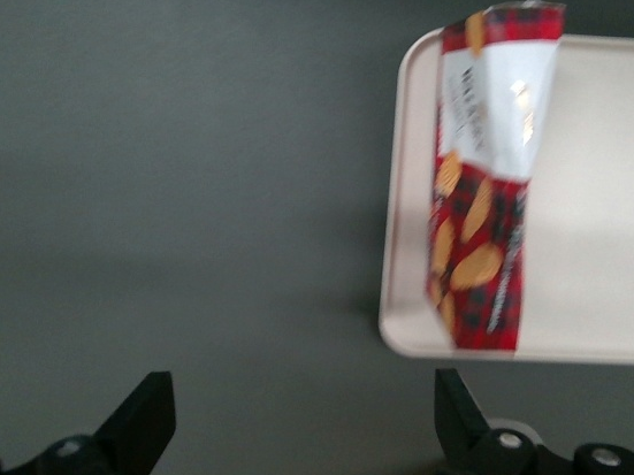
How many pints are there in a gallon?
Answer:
Eight pints
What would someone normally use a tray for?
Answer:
Carrying or holding items
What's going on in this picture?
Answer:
A shiny packet with a red checked pattern lies on a pale tray on a dark grey surface, with two black gripper fingers at the bottom edge.
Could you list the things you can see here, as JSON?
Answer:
["tray", "red and white snack packet", "dark grey surface", "black gripper fingers"]
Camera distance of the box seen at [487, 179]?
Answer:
~248 mm
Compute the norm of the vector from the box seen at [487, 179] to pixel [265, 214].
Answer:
~184 mm
